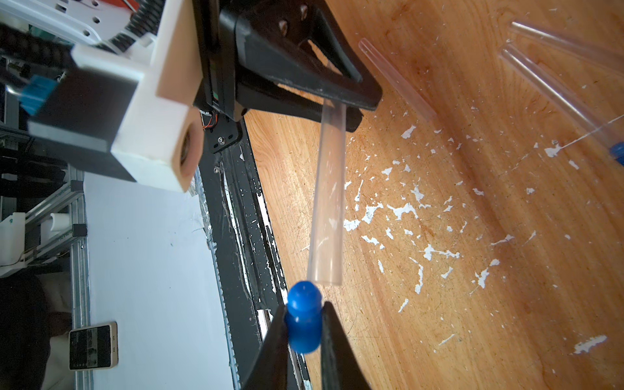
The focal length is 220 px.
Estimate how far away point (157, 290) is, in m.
0.424
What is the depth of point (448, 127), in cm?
26.9
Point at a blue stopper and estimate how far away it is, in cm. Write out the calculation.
Location: (304, 318)
Opposite edges: (285, 318), (321, 317)
Apparent span = √((321 − 285)² + (318 − 317)²) = 36 px
True span ≈ 1.4 cm
Distance from the camera = focal length × true span / apparent span = 220 × 1.4 / 36 = 8.6 cm
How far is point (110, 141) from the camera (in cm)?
7.4
